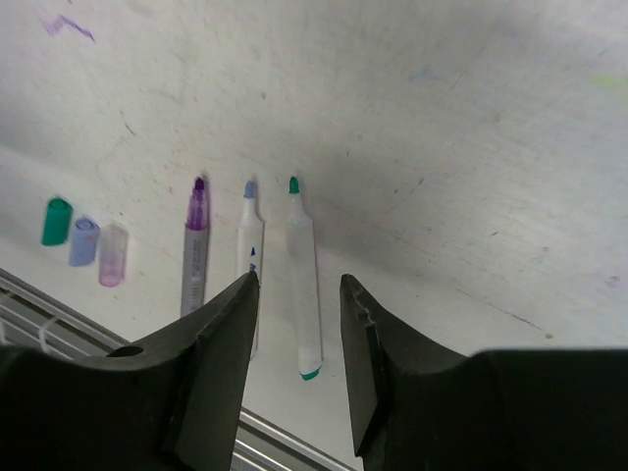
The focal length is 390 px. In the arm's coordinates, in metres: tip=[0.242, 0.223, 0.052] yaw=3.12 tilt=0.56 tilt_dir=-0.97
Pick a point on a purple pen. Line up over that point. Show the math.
Purple pen: at (197, 226)
Going straight down, the gripper lands at: (324, 249)
Gap right in the picture ≈ -0.061 m
Gap up in the picture ≈ 0.006 m
Picture right, in the arm's axes = (cos(yaw), sin(yaw)) = (cos(3.12), sin(3.12)) = (-1.000, 0.022)
Picture up, in the arm's axes = (-sin(yaw), cos(yaw)) = (-0.022, -1.000)
Move = gap right * picture right + gap up * picture up = -0.061 * (-1.000, 0.022) + 0.006 * (-0.022, -1.000) = (0.061, -0.007) m
Goal = tip + move = (0.242, 0.223) + (0.061, -0.007) = (0.303, 0.216) m
Distance to move = sqrt(0.061^2 + (-0.007)^2) = 0.061 m
Lined up to begin with (within 0.02 m)? 0.061 >= 0.02, so no
